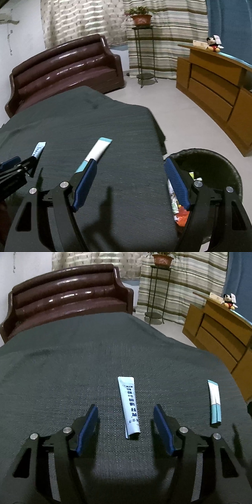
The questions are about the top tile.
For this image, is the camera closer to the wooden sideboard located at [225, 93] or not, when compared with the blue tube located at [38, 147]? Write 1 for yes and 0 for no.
0
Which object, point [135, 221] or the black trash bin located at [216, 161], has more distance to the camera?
The black trash bin located at [216, 161]
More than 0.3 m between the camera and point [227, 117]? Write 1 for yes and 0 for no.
1
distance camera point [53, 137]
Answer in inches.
8.8 in
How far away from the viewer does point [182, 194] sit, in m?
0.065 m
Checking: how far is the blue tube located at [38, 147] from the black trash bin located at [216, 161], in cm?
42.5 cm
